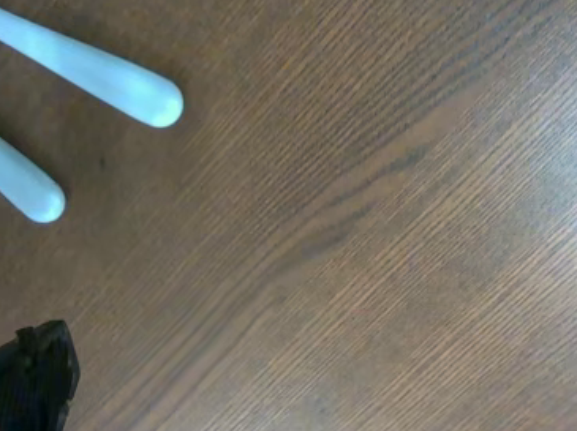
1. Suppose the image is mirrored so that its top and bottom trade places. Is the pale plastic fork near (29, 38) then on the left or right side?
left
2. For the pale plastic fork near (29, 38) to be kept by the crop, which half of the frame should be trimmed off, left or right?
right
